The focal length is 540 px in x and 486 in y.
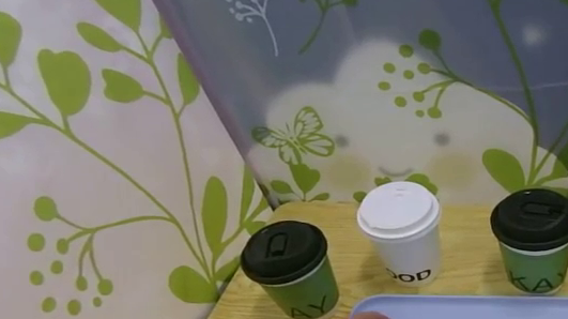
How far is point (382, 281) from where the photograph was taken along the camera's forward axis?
24.46 inches

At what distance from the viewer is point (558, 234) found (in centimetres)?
45.5

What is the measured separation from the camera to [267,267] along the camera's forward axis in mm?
552

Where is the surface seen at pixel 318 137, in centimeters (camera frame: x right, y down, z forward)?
(4.4, -3.2, 71.6)

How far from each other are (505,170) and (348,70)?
225 millimetres

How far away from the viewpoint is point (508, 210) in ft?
1.598

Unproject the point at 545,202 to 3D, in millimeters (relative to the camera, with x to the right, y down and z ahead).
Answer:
(242, 42, 470)

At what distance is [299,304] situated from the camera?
574 mm

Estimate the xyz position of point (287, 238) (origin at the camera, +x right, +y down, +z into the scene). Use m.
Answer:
(0.002, 0.088, 0.558)

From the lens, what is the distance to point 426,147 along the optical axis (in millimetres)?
665

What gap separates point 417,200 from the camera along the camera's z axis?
552mm

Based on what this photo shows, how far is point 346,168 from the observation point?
0.731m

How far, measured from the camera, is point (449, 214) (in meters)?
0.664

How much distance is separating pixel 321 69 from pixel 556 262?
0.358 m

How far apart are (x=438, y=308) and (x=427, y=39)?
32.0cm
